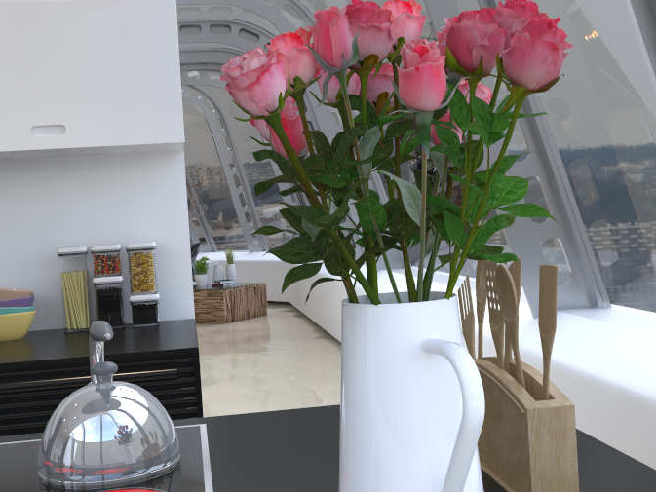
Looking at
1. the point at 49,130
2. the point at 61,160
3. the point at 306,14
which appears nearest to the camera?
the point at 49,130

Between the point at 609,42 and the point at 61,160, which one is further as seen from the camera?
the point at 61,160

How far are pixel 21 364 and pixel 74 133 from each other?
34.5 inches

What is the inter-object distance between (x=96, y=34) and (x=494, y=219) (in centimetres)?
245

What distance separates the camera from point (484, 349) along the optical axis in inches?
158

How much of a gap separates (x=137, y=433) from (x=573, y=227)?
2.97 m

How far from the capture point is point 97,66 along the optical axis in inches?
118

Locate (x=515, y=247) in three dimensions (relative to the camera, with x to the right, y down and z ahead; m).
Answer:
(0.84, 0.01, 3.92)

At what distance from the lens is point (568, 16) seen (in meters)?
3.31

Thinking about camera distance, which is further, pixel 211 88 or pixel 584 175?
pixel 211 88

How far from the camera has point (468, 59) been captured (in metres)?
0.84

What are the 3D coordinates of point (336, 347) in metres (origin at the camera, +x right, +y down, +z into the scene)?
(0.08, 0.94, 8.00)

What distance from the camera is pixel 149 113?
9.94ft

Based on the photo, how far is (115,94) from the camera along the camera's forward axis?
119 inches

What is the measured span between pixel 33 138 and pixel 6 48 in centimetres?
32

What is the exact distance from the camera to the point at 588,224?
3.80 meters

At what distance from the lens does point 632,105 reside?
10.2 ft

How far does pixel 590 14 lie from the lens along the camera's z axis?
124 inches

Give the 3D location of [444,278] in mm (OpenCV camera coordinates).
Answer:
(822, 226, 6105)

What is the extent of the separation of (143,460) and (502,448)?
0.52 metres

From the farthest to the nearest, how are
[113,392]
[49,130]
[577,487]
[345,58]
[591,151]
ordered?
[591,151] > [49,130] > [113,392] > [577,487] > [345,58]

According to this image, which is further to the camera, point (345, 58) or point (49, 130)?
point (49, 130)

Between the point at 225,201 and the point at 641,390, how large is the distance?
11.1 metres
